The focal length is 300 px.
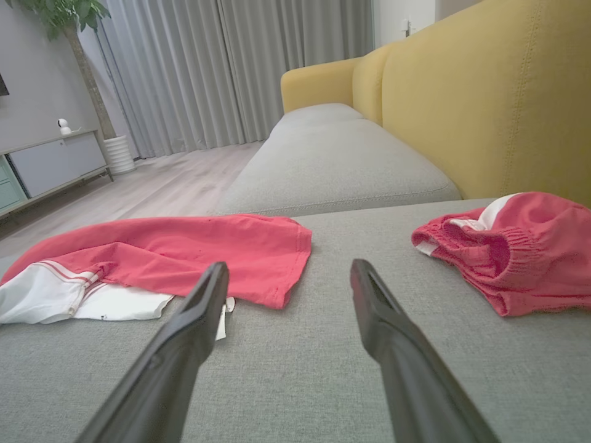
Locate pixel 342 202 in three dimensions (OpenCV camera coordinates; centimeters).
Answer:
(9.7, -3.9, 63.4)

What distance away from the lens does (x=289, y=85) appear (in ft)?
9.057

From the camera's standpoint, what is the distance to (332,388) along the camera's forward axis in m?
0.196

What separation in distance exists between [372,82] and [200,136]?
108.33 inches

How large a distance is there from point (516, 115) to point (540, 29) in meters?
0.124

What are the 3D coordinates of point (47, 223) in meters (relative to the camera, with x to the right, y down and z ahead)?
(-1.718, 0.011, 2.005)

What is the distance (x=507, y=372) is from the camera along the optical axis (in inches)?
7.55

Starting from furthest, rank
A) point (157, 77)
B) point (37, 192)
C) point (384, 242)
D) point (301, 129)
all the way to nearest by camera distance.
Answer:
point (157, 77), point (37, 192), point (301, 129), point (384, 242)

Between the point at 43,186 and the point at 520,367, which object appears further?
the point at 43,186

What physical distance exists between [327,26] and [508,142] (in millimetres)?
3420

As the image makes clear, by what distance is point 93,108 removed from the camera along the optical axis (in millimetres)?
3219

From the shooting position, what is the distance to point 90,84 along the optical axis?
10.008 feet

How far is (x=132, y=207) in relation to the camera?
6.621ft

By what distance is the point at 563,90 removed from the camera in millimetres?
479

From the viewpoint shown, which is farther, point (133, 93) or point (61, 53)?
point (133, 93)

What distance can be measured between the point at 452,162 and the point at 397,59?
68.5 centimetres

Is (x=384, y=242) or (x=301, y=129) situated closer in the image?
(x=384, y=242)

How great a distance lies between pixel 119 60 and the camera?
3555mm

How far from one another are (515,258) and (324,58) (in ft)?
12.282

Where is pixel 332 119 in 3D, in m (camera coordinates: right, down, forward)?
(0.195, -0.546, 1.682)

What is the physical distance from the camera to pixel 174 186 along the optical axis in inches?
94.38

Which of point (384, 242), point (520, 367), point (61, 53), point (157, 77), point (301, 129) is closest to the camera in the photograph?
point (520, 367)

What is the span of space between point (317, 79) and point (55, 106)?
2.405 m
